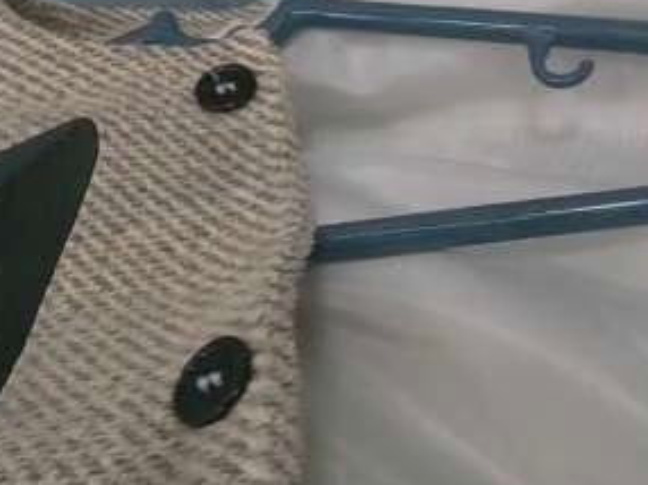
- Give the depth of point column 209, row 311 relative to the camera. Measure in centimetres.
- 17.8 cm
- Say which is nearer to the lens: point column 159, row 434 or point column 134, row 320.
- point column 159, row 434
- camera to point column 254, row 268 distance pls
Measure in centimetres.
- 18.3 cm
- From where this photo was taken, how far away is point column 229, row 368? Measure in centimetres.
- 16.0 cm
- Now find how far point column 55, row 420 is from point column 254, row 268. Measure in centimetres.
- 4.6 cm
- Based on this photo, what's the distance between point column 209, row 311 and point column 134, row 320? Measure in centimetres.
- 1.7 cm
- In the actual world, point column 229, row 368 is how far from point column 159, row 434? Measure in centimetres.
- 1.6 cm
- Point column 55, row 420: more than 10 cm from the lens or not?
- yes
